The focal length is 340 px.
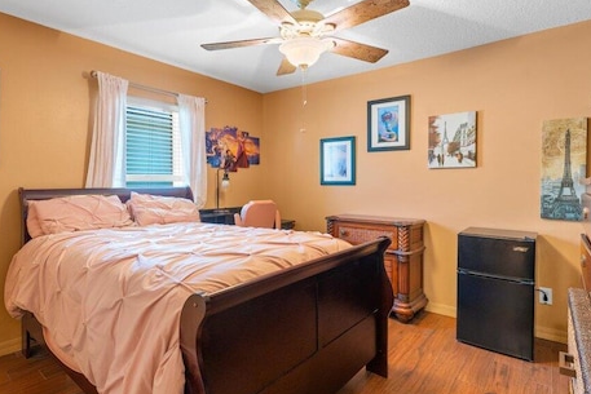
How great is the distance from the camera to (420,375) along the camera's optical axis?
241cm

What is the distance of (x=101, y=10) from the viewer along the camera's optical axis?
7.98ft

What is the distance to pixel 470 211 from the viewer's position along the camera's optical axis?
332cm

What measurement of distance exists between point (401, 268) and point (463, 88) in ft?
5.90

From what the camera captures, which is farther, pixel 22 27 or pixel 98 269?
pixel 22 27

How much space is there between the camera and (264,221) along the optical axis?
3540 mm

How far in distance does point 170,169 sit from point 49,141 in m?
1.20

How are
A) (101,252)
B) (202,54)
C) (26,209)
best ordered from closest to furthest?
(101,252), (26,209), (202,54)

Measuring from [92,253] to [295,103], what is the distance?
3.30 metres

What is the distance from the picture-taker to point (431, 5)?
8.07ft

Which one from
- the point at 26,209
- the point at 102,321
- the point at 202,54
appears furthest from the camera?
the point at 202,54

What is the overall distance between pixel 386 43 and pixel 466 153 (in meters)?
1.27

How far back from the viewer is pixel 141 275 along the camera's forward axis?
56.3 inches

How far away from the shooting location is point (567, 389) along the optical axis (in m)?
2.29

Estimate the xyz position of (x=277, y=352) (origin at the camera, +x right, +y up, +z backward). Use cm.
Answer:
(-9, -68, -155)

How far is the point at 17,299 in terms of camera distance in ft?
7.30

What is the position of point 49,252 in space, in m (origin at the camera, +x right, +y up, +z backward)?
(-1.56, -0.35, -2.11)

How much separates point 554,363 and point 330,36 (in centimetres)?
279

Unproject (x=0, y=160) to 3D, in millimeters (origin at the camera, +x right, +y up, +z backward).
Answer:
(-2247, 279, -2477)

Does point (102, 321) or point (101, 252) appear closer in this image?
point (102, 321)

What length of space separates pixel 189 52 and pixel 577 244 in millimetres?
3763

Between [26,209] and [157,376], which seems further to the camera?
[26,209]

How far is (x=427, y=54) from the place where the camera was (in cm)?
339
